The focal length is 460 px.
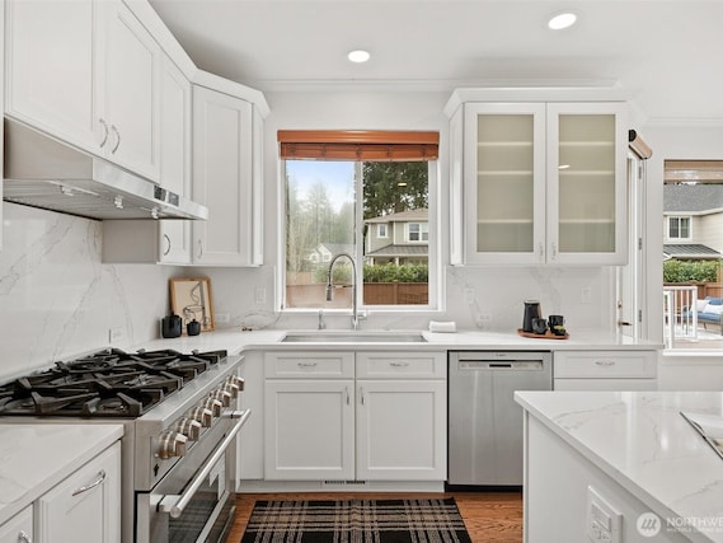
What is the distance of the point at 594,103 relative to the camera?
289 cm

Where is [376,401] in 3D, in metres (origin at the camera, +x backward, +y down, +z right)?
(-2.57, 0.72, 0.08)

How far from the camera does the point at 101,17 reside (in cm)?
161

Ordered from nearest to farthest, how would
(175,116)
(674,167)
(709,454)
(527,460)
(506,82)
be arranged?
(709,454), (527,460), (175,116), (506,82), (674,167)

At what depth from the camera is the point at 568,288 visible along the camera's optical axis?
326cm

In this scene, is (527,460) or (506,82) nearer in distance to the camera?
(527,460)

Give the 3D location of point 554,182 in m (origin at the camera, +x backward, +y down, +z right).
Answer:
(-2.88, -0.55, 1.18)

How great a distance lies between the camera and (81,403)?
4.28 feet

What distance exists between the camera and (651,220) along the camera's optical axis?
12.1ft

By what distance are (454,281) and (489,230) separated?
1.57ft

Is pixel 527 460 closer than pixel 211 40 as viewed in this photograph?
Yes

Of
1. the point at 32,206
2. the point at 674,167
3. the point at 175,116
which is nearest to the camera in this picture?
the point at 32,206

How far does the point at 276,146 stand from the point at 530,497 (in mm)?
2610

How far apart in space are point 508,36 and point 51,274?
256 cm

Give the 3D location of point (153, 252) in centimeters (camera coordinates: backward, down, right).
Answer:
(-217, -9, -100)

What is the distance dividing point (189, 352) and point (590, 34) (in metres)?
2.72

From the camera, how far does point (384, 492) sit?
2627 mm

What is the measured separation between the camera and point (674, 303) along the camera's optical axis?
12.9ft

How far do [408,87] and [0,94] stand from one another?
2515mm

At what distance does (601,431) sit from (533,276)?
2.24m

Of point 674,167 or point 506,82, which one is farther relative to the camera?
point 674,167

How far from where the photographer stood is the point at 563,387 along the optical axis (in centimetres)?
260

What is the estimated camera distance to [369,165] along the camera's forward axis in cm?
334
